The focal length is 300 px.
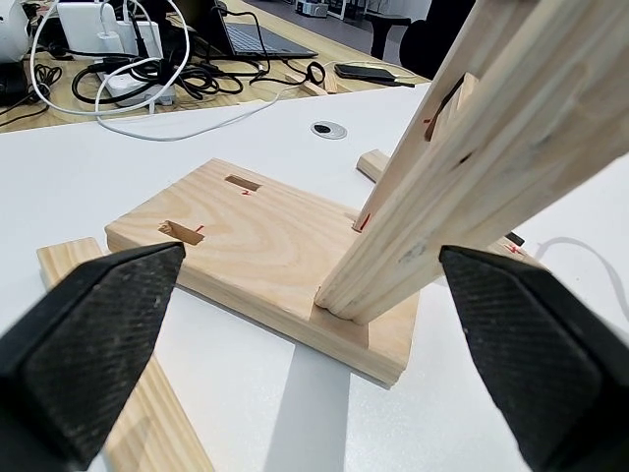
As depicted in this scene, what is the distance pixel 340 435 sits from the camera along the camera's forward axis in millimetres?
171

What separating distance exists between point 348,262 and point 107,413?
98mm

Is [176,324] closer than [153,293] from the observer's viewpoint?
No

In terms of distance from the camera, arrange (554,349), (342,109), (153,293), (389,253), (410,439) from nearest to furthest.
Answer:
(554,349) → (153,293) → (389,253) → (410,439) → (342,109)

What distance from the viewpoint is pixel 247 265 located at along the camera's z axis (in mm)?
210

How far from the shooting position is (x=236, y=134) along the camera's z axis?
1.311 ft

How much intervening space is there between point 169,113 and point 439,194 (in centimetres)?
42.6

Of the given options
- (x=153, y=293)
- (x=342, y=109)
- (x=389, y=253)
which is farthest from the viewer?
(x=342, y=109)

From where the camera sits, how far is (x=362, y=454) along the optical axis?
6.51 inches

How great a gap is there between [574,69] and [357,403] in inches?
7.24

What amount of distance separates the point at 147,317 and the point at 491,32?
217mm

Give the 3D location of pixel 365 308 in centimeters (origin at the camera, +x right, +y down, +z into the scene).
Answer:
(3.2, 3.9, 17.9)

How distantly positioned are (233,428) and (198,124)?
368 millimetres

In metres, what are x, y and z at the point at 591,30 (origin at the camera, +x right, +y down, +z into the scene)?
(0.066, -0.050, 0.069)

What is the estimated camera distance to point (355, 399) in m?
0.185

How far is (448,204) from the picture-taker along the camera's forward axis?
0.096 metres

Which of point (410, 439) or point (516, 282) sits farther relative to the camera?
point (410, 439)

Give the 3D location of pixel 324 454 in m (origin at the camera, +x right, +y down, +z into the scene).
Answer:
(0.007, 0.116, 0.163)

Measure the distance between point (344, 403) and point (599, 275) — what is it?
1.020 ft

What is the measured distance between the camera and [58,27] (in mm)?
480

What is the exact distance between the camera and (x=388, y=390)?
191 mm

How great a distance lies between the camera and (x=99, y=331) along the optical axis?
6.0 cm

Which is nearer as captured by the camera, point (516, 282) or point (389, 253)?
point (516, 282)
